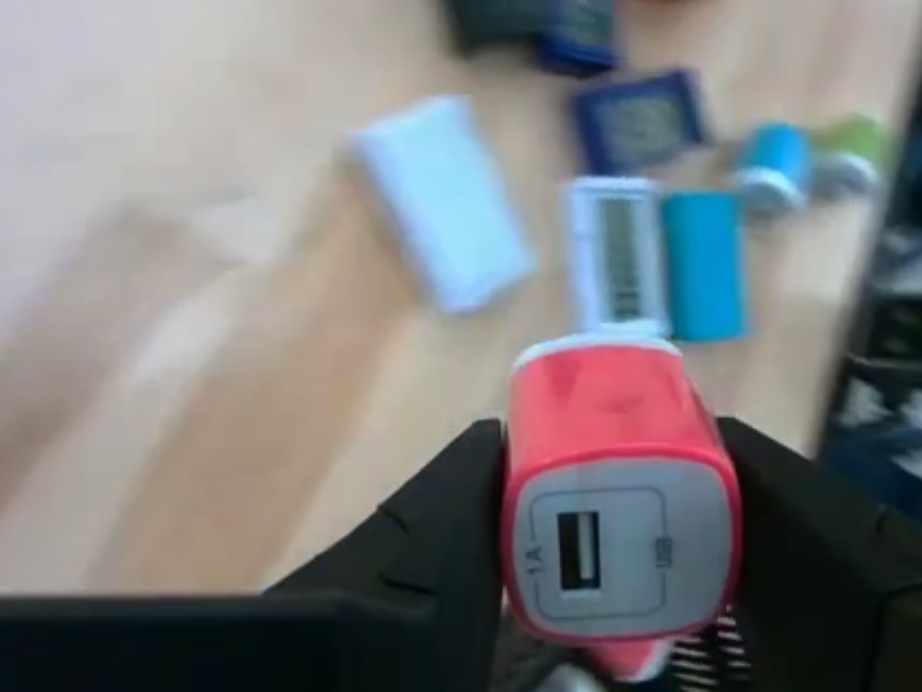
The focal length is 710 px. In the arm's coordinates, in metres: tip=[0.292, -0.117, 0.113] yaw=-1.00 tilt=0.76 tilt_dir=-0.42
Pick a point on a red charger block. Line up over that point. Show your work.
Red charger block: at (613, 495)
Where the gripper would land: (312, 399)
Error right in the image ≈ -0.020 m (measured in the arm's xy plane; from this camera angle, the point appears right of the landing spot)
Error up in the image ≈ -0.001 m
Image right, in the arm's axes = (cos(yaw), sin(yaw)) = (cos(-1.00), sin(-1.00)) = (0.540, -0.841)
Image up, in the arm's axes = (-sin(yaw), cos(yaw)) = (0.841, 0.540)
Move = error right * image right + error up * image up = -0.020 * (0.540, -0.841) + (-0.001) * (0.841, 0.540) = (-0.012, 0.016) m
Target = tip + move = (0.292, -0.117) + (-0.012, 0.016) = (0.280, -0.101) m
Length of the move = sqrt((-0.012)^2 + 0.016^2) = 0.02000 m
Already lined up (within 0.02 m)? 0.02000 >= 0.02, so no
